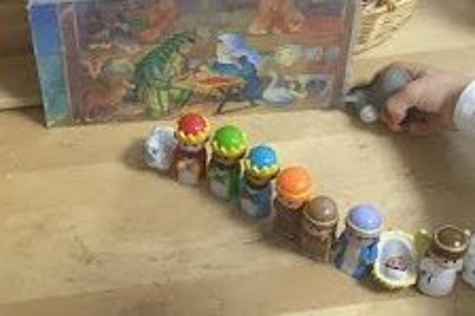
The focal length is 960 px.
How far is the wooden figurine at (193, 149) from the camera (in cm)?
89.3
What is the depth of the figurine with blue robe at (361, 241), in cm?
82.8
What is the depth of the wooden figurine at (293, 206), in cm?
83.9
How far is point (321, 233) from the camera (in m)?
0.83
